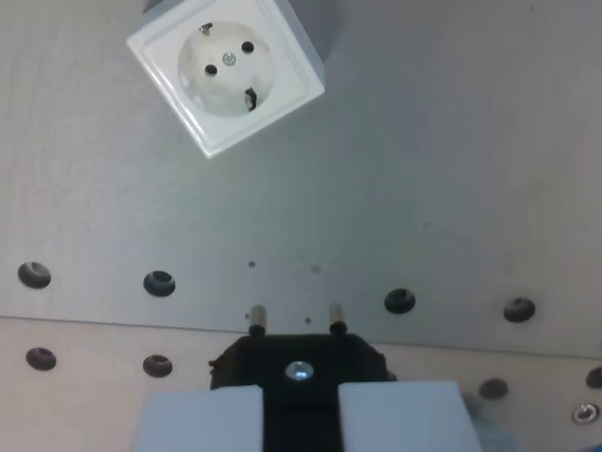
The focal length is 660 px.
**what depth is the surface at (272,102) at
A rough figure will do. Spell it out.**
Two hundred seventy-five millimetres

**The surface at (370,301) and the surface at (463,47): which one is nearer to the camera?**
The surface at (463,47)

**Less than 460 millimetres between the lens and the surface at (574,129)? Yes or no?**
Yes

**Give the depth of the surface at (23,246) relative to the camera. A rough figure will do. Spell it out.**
Three hundred sixty-two millimetres

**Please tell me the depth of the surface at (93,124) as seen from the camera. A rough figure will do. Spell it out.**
Three hundred thirty millimetres

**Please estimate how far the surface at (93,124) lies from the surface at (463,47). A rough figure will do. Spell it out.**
One hundred eighty-five millimetres

